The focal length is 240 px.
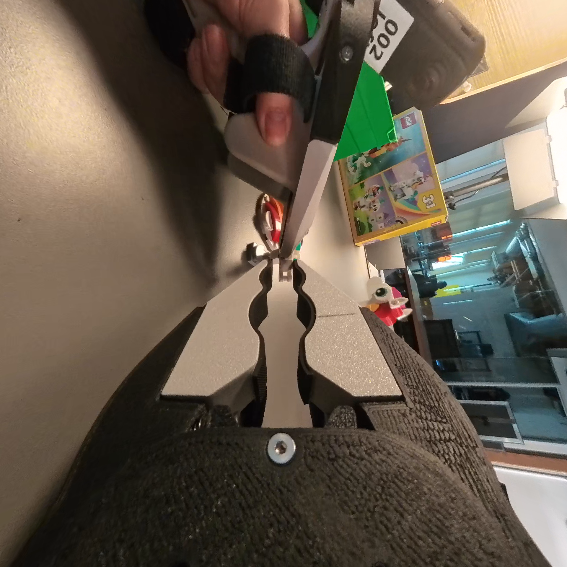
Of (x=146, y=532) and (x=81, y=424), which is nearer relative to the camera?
(x=146, y=532)

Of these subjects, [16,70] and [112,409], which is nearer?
[112,409]

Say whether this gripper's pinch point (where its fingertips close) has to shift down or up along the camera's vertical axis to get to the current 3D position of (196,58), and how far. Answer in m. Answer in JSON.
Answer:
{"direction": "up", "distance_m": 0.113}

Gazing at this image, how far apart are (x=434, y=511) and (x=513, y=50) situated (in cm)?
61.6

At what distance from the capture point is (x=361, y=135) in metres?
0.333

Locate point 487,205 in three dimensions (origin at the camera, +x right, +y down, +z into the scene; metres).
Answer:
(3.848, -1.477, 4.483)

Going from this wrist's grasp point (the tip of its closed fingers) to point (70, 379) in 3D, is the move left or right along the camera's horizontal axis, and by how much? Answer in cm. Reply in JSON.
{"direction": "left", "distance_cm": 6.9}

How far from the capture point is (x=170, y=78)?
14.1 cm

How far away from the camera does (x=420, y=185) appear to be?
14.74 inches

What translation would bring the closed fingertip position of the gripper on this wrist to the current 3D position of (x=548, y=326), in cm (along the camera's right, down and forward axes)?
(478.4, 78.9, 414.1)

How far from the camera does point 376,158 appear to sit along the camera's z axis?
410 mm

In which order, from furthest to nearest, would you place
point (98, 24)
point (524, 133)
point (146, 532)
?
point (524, 133) → point (98, 24) → point (146, 532)

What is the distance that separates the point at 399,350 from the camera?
7.7 centimetres

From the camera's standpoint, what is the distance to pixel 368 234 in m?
0.413

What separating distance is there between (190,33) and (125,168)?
92mm

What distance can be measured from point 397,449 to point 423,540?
13 millimetres

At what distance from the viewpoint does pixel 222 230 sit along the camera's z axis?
0.152 metres

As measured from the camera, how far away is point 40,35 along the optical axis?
90 mm

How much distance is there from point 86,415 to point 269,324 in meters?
0.109

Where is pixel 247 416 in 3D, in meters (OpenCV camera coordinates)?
(-0.021, 0.077, 0.137)

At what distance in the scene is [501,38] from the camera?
1.229 ft

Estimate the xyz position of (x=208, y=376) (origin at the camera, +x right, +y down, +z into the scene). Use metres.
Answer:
(-0.022, 0.027, 0.069)

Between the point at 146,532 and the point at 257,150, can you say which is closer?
the point at 146,532

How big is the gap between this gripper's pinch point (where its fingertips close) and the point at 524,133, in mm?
777

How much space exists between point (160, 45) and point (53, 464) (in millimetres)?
201

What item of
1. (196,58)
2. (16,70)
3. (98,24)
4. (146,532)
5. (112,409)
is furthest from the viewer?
(196,58)
